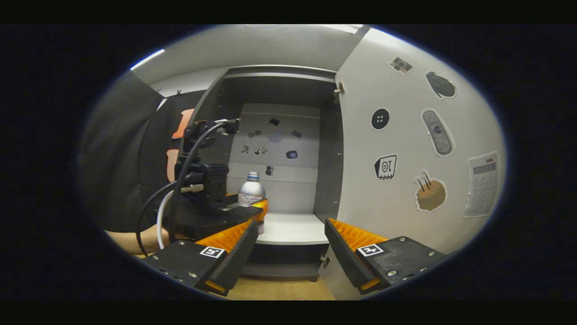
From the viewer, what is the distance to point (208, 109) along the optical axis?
0.338 meters

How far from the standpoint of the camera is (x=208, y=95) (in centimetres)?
31.5

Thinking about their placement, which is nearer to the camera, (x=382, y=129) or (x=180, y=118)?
(x=382, y=129)

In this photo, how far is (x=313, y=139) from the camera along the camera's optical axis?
0.645 m

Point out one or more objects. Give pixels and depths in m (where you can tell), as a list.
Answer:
- wooden tabletop (279, 289)
- cable (176, 198)
- cabinet door (405, 149): 0.134 m
- bottle (250, 192): 0.317 m

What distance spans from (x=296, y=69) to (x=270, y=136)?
350 millimetres

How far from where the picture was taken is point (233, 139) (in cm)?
61.8

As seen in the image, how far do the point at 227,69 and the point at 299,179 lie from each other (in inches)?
23.49

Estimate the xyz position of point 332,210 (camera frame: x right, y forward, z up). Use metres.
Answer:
(0.128, 0.398, -0.151)

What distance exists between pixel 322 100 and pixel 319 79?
164mm

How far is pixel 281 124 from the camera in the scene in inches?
25.33

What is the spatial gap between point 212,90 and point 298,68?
309 millimetres

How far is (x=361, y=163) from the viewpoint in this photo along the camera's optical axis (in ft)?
0.806

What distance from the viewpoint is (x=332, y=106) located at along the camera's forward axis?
18.09 inches

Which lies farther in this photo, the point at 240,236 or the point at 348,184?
the point at 348,184

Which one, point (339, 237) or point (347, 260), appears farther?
point (339, 237)

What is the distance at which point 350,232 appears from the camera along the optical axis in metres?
0.109

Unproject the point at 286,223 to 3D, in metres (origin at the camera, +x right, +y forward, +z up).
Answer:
(-0.008, 0.465, -0.228)
